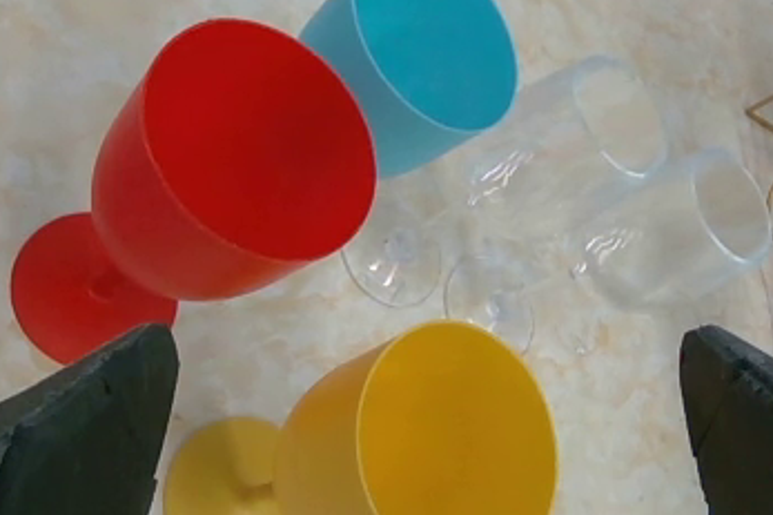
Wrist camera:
[request] Reading the image line by line, starting at the top like a page of text, which of the red disc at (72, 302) or the red cup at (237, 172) comes later?
[reply] The red disc.
[request] If the robot shifts sideways to the camera's left, does it go away from or toward the red disc?
[reply] Toward.
[request] If someone said the red disc is to the right of the red cup in this photo, would they be wrong?
[reply] Yes.
[request] With the camera held level facing south, which way from centre lies the red cup, west or east?
[reply] East.
[request] With y measured upward from the image's bottom edge, which of the red disc or the red cup comes first when sorting by y descending?
[reply] The red cup.
